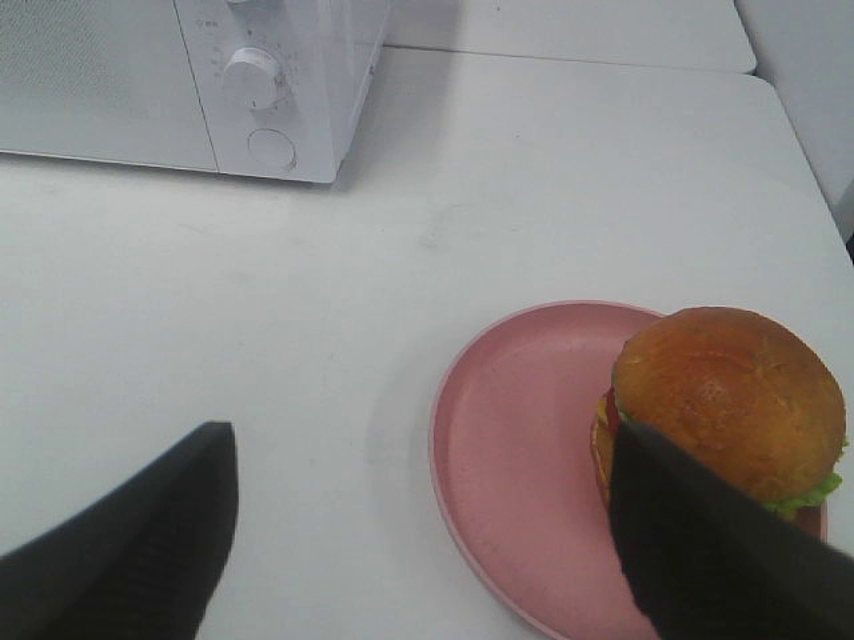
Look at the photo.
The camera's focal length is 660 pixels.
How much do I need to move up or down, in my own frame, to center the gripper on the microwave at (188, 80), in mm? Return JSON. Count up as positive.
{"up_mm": 45}

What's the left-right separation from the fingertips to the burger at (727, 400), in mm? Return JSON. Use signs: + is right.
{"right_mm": 124}

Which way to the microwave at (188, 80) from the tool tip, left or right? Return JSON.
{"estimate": "left"}

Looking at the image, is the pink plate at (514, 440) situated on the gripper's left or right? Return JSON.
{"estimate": "right"}

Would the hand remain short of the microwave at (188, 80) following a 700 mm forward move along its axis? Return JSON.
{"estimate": false}

